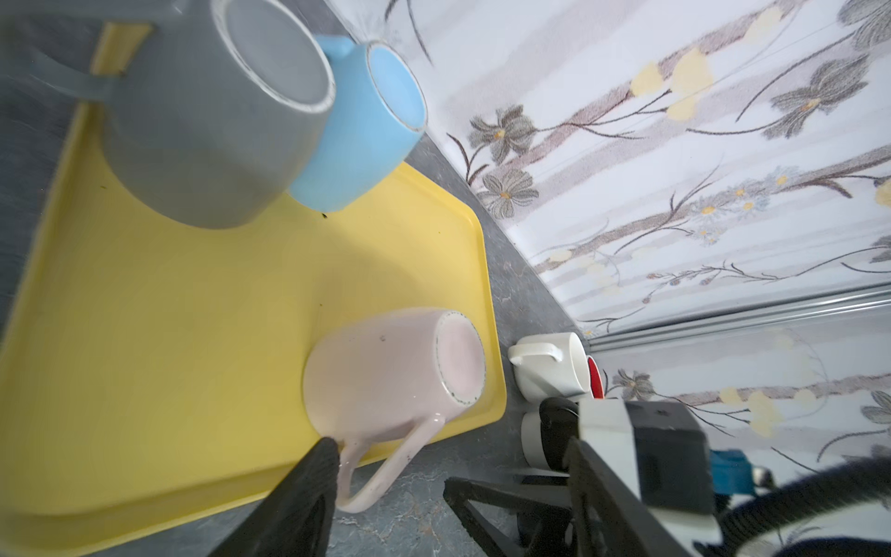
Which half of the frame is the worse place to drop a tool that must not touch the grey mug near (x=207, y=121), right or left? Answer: left
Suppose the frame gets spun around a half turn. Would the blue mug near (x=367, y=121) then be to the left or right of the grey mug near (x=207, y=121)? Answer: left
